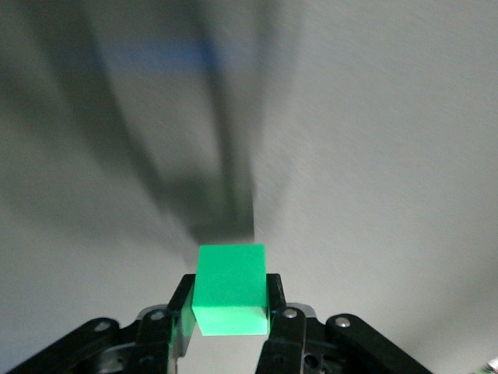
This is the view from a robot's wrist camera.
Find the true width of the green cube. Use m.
About 0.033 meters
